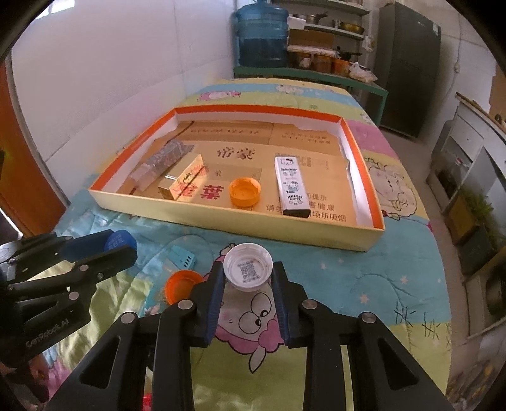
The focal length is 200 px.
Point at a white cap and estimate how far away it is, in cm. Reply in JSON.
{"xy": [247, 267], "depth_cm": 12.3}
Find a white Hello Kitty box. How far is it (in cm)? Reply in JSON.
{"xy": [291, 185], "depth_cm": 18.2}
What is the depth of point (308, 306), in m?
0.077
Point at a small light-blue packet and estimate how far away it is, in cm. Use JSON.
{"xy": [183, 257], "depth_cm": 14.3}
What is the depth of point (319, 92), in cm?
47.6
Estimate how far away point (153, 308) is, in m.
0.116
